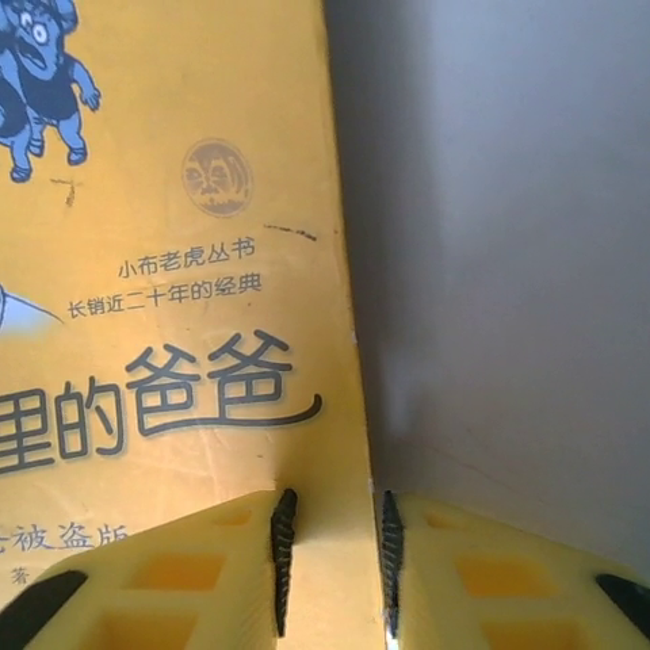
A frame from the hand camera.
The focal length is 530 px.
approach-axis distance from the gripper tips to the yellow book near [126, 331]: 0.02 m.
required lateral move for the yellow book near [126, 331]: Left.
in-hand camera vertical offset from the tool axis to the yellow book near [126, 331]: Up by 0.03 m.
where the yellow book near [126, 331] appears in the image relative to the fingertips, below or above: Above.
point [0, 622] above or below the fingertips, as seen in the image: Below.
